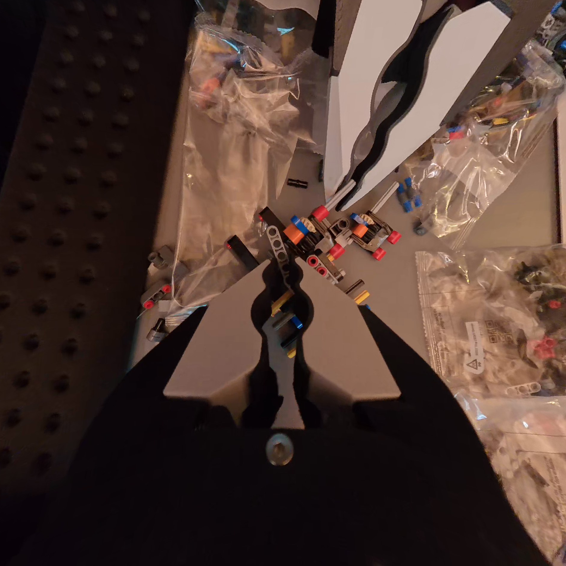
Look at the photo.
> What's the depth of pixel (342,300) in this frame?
9.8 centimetres
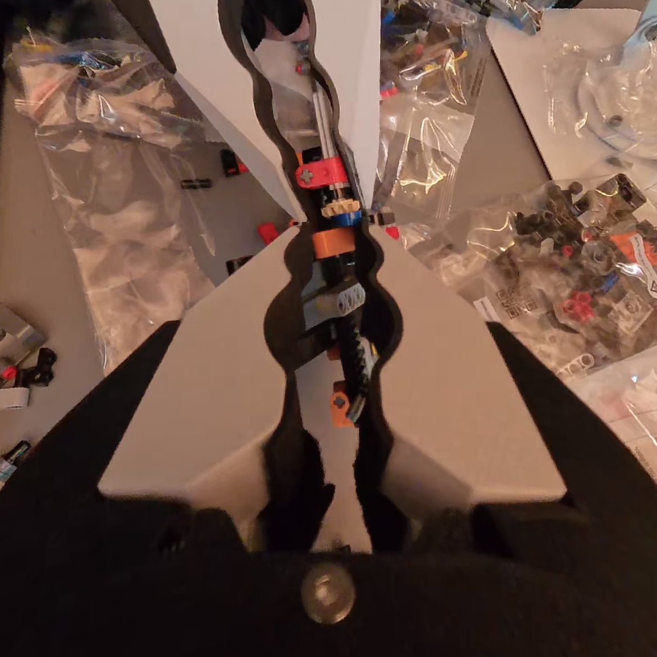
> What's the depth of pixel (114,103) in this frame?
22.6 centimetres
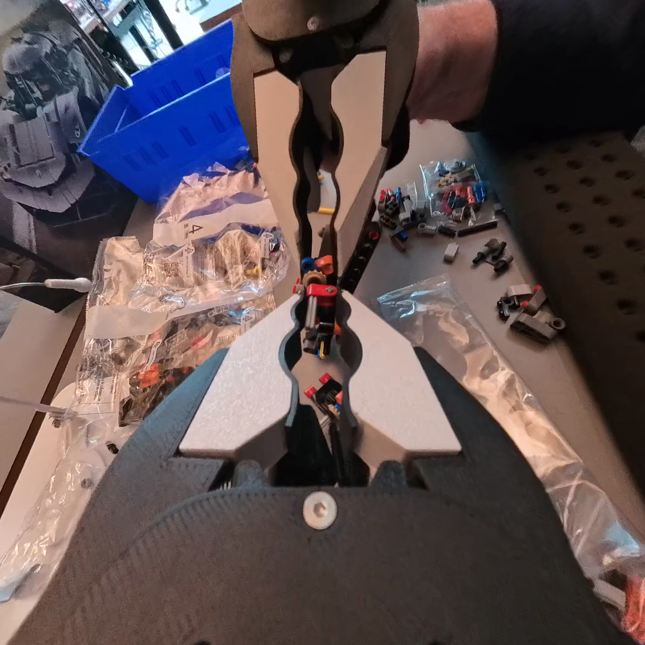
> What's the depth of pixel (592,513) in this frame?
11.5 centimetres
